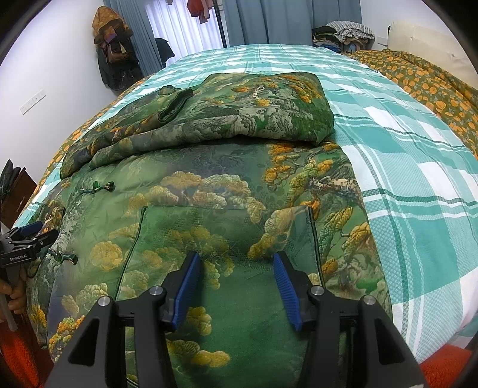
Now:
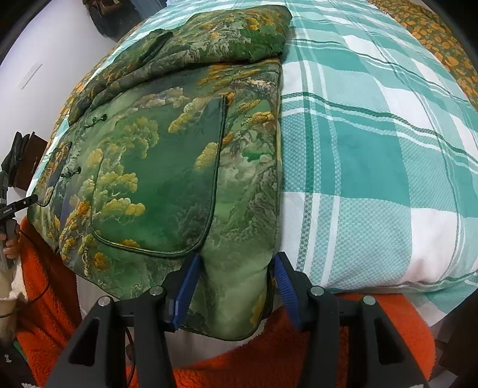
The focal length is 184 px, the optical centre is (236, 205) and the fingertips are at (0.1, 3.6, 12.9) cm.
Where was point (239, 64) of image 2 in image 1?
[301, 146]
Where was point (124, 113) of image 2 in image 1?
[150, 194]
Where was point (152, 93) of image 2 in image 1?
[191, 171]
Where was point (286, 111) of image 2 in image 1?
[369, 213]
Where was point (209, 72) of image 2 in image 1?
[272, 156]
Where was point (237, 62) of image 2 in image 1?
[299, 142]
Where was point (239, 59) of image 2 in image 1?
[304, 140]
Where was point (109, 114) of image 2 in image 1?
[119, 184]
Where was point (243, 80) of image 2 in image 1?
[324, 181]
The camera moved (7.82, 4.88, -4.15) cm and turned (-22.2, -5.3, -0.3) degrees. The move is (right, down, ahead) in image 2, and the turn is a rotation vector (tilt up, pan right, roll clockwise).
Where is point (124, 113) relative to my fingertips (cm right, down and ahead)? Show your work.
In image 1: (150, 194)
Lens distortion: too large to triangulate
Estimated depth ≈ 17.6 cm
Right of the camera ≈ -13.9 cm
Down from the camera ≈ -11.4 cm
Offset = (right, down, depth) − fingertips = (-13.9, -11.4, 17.6) − (0.1, 3.6, 12.9) = (-14.0, -15.0, 4.7) cm
Between the fingers? no
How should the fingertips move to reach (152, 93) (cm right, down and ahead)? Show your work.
In image 1: (191, 171)
Lens distortion: too large to triangulate
Estimated depth ≈ 17.7 cm
Right of the camera ≈ -10.3 cm
Down from the camera ≈ -13.8 cm
Offset = (right, down, depth) − fingertips = (-10.3, -13.8, 17.7) − (0.1, 3.6, 12.9) = (-10.4, -17.4, 4.8) cm
Between the fingers? no
